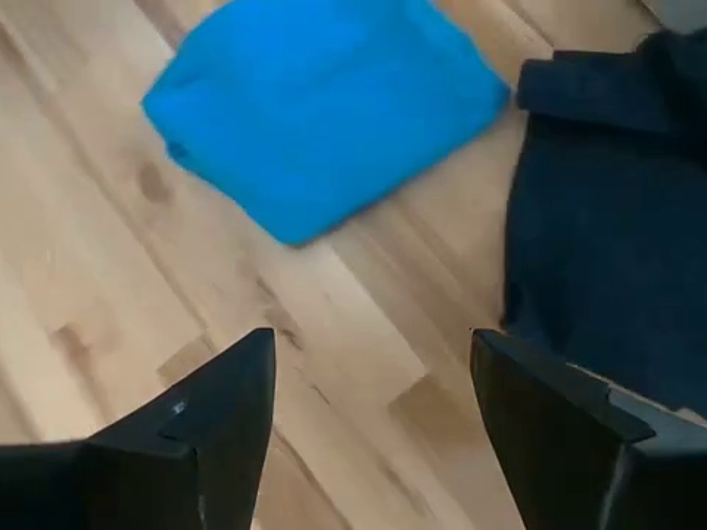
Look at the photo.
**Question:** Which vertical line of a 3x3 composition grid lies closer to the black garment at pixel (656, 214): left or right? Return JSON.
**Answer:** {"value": "right"}

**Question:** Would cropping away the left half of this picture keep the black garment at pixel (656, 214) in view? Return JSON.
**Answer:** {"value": "yes"}

